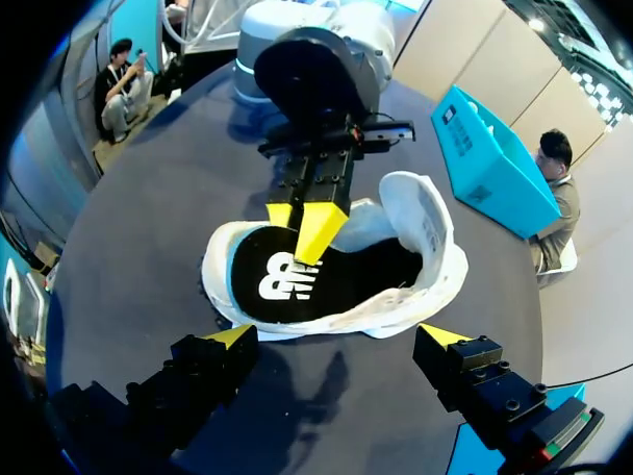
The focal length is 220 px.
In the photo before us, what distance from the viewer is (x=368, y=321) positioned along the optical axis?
146 mm

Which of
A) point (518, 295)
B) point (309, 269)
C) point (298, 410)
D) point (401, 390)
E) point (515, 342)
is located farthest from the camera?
point (518, 295)

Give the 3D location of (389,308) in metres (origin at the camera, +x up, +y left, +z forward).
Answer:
(-0.049, -0.050, 0.140)

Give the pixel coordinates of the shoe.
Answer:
[427,242]

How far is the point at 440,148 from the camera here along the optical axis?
1.490 feet

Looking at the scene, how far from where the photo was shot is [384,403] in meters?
0.18

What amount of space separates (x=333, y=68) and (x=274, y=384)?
26.5 cm

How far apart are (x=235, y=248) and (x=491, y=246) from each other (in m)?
0.45

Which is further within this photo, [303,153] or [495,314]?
[495,314]

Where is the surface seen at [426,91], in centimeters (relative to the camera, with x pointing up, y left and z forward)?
(134.0, -93.9, 146.7)

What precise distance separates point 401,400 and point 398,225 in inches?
7.92

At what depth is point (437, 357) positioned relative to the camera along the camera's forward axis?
0.234ft

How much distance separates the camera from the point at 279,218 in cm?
14.7

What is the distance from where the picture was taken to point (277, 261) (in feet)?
0.42

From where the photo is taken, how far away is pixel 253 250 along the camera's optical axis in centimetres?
12.0

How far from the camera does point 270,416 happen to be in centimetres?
16.0

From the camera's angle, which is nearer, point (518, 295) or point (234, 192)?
point (234, 192)

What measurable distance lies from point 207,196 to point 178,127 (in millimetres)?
193

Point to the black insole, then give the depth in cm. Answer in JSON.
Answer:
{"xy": [285, 278], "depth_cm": 13.2}
